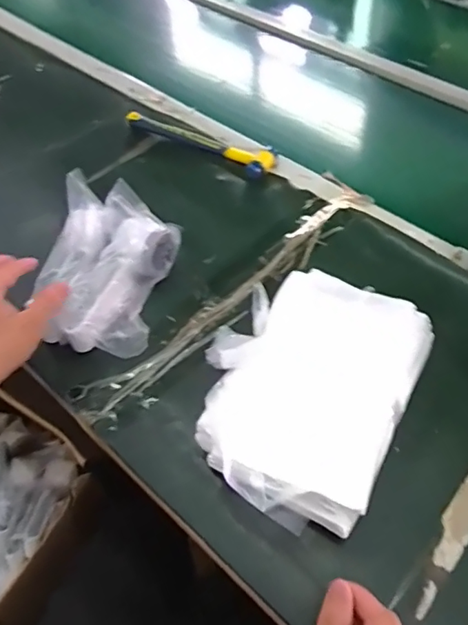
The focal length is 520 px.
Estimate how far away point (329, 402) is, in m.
0.466
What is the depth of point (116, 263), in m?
0.518
